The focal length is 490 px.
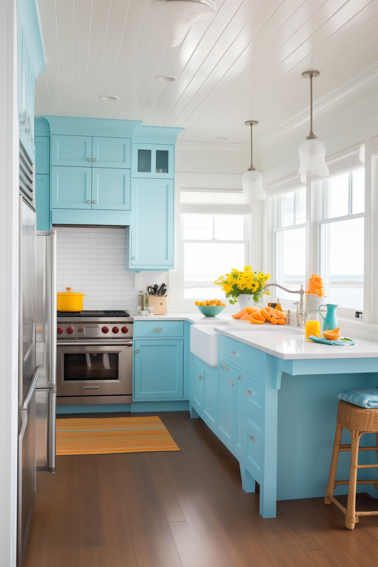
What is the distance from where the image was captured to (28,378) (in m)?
2.30

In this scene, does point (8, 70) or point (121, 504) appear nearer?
point (8, 70)

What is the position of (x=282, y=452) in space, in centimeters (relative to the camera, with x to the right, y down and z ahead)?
(54, 99, 287)

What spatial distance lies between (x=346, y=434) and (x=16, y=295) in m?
2.12

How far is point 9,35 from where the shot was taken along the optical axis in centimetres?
184

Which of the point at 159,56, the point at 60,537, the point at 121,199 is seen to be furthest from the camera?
the point at 121,199

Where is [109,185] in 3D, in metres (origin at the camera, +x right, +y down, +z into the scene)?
(-0.78, -0.95, 4.80)

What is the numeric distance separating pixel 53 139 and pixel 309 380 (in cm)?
329

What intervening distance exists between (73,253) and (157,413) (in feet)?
6.13

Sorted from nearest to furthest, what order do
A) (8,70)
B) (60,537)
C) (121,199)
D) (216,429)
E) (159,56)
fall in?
(8,70) < (60,537) < (159,56) < (216,429) < (121,199)

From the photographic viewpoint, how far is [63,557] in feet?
7.54

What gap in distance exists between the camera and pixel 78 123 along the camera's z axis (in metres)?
4.64

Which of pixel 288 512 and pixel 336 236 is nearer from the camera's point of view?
pixel 288 512

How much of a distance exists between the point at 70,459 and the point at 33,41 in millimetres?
2763

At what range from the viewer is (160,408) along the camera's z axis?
4.90 metres

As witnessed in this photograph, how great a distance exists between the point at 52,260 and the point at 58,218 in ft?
6.10

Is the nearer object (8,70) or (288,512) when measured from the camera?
(8,70)

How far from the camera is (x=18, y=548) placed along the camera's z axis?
205 cm

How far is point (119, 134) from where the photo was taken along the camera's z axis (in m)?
4.81

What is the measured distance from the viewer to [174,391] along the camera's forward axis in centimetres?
485

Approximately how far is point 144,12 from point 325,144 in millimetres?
2046

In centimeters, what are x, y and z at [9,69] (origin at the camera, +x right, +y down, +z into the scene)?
(-67, -80, 184)

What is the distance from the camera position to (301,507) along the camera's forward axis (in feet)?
9.18
